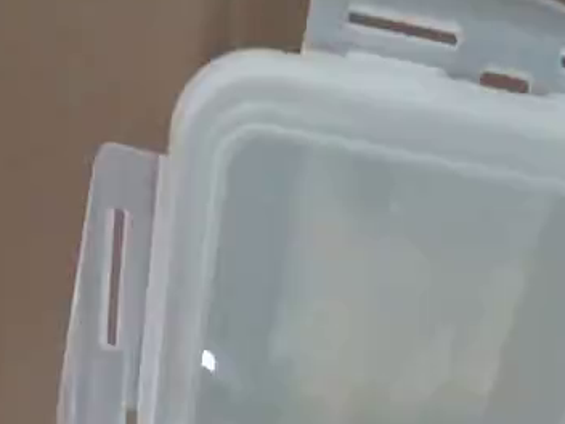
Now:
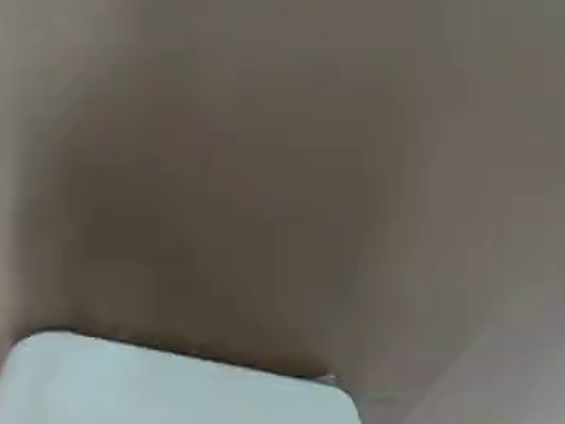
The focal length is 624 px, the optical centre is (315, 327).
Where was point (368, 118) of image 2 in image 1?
out of view
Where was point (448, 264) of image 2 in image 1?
out of view
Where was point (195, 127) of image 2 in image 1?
out of view
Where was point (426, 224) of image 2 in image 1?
out of view
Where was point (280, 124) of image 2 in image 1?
out of view
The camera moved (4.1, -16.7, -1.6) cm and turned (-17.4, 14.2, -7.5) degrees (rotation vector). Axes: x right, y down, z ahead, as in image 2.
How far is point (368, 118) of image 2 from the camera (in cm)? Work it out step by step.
Same point in image 1: out of view, so can't triangulate
Depth by eye: about 18.2 cm
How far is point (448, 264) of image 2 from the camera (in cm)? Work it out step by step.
Same point in image 1: out of view, so can't triangulate
Depth by eye: about 22.3 cm
